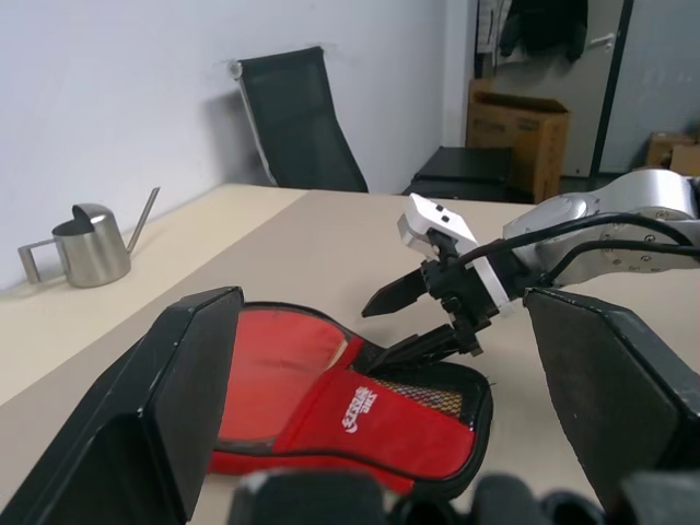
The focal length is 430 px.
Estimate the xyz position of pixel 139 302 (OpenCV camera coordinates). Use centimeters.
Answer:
(-24.0, 4.0, 48.6)

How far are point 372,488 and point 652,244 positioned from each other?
274 millimetres

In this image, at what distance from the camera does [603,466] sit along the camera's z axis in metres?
0.075

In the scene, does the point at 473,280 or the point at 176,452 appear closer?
the point at 176,452

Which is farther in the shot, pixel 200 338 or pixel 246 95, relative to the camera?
pixel 246 95

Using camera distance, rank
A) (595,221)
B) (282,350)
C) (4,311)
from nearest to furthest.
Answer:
(595,221)
(282,350)
(4,311)

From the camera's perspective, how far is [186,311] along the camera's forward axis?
3.02 inches

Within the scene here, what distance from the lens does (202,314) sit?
78 millimetres

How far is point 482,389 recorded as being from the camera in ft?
1.003

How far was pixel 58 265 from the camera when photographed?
55.9cm

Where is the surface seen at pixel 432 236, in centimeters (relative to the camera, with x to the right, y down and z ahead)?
(5.5, -2.1, 29.6)

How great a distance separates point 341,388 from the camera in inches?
12.21

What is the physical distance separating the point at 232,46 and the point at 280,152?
229 millimetres

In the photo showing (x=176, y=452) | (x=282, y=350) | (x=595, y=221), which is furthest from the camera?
(x=282, y=350)

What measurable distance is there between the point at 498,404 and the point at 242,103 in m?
0.812

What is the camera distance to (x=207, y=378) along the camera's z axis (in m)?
0.079

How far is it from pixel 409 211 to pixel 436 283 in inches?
2.22

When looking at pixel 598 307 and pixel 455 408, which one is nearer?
pixel 598 307

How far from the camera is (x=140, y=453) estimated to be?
0.061 metres

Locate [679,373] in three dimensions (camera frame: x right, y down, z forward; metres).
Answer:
(0.049, 0.016, 0.064)

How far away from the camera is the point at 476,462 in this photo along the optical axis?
0.867ft

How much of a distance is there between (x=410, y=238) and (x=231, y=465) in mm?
187

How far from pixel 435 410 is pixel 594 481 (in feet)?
0.715
